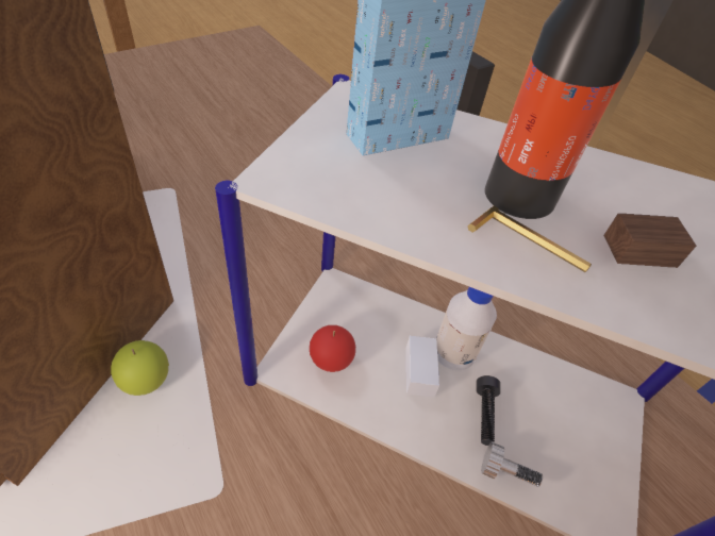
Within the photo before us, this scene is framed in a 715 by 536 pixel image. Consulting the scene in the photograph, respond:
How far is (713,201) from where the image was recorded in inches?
17.94

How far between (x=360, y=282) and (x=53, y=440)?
18.19 inches

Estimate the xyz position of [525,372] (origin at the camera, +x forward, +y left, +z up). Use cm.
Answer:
(69.0, -22.8, -14.4)

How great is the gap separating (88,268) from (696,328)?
0.56 metres

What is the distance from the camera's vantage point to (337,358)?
621 millimetres

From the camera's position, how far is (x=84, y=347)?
55.6 cm

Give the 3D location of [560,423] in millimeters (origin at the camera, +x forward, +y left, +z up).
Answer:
(643, -256, -198)

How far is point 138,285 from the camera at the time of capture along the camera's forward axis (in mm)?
620

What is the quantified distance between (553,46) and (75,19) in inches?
15.16

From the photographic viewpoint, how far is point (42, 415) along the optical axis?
0.52 m

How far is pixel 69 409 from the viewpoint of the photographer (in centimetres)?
56.7

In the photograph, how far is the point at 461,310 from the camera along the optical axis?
612 millimetres

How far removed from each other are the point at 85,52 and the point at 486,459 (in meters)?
0.59

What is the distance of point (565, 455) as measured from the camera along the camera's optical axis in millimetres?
615

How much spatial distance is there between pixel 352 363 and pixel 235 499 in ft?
0.74

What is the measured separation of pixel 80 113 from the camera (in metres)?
0.44

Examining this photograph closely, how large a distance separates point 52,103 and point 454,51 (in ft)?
1.15

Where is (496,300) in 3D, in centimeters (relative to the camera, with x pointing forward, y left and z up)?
(78.5, -21.6, -5.1)
